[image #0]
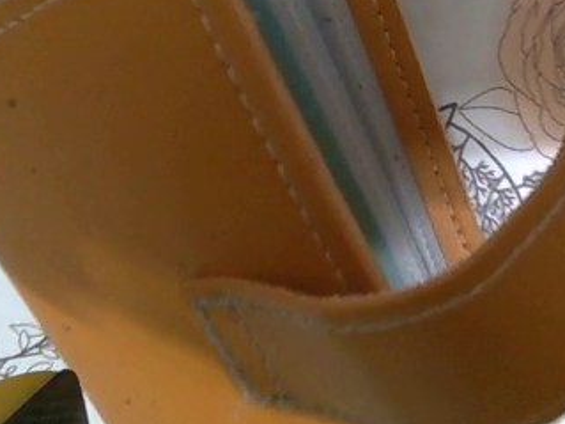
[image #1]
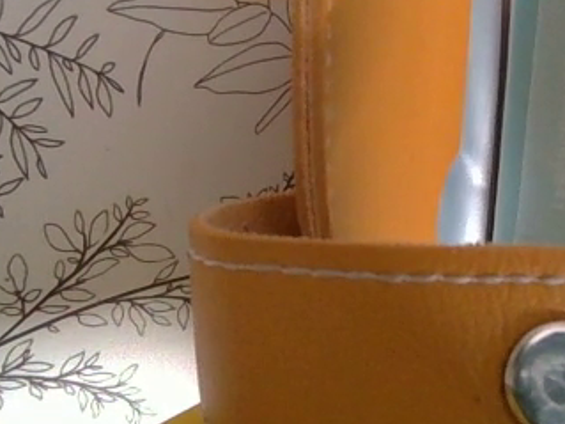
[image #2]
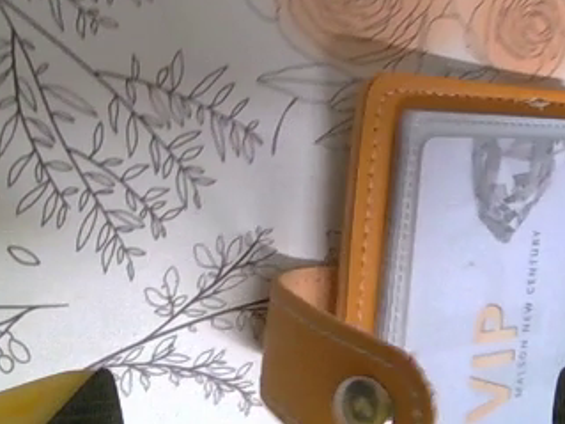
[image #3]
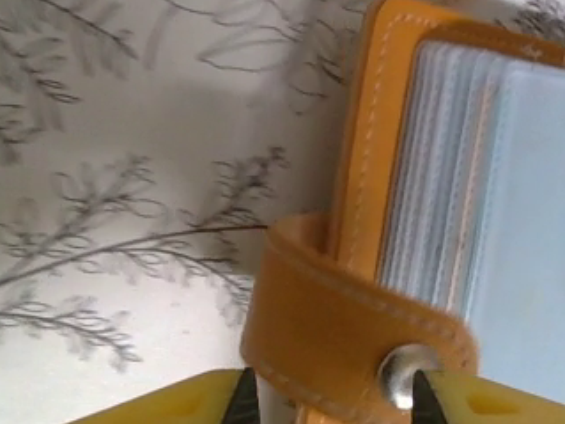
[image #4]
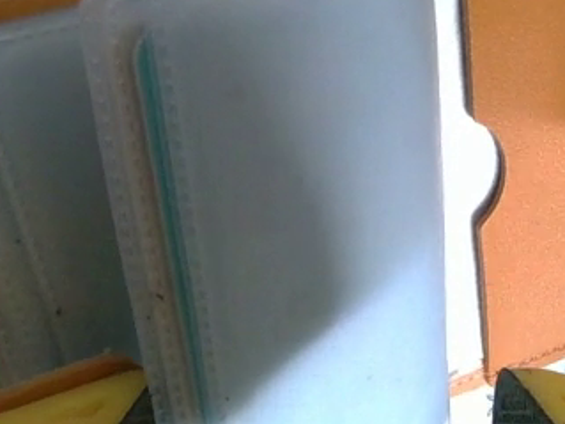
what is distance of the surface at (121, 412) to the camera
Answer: Around 8.1 centimetres.
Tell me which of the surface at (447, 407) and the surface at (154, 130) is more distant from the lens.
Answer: The surface at (447, 407).
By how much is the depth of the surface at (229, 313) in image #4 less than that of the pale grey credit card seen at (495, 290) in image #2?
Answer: 5.3 centimetres.
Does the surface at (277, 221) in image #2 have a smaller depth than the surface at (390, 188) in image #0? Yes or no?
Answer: No.
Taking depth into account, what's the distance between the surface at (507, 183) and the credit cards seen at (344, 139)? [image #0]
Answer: Around 3.8 centimetres.
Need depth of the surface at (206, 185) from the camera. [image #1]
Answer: Around 11.4 centimetres.
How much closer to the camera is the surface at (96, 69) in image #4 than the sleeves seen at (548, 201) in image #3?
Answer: 5.8 centimetres.
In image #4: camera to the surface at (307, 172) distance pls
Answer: Around 9.5 centimetres.
